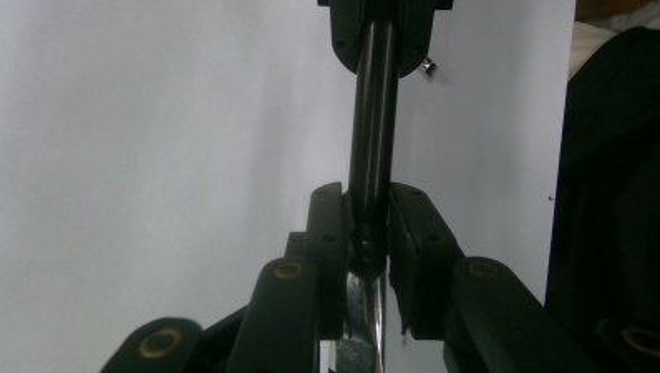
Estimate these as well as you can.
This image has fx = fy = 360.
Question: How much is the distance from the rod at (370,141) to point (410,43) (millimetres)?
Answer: 25 mm.

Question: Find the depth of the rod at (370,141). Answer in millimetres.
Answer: 90 mm.

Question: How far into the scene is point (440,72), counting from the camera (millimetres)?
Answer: 173 mm.

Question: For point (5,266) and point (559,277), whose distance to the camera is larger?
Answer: Point (559,277).

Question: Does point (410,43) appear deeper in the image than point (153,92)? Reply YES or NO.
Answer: NO.

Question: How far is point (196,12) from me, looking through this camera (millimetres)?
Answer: 174 mm.

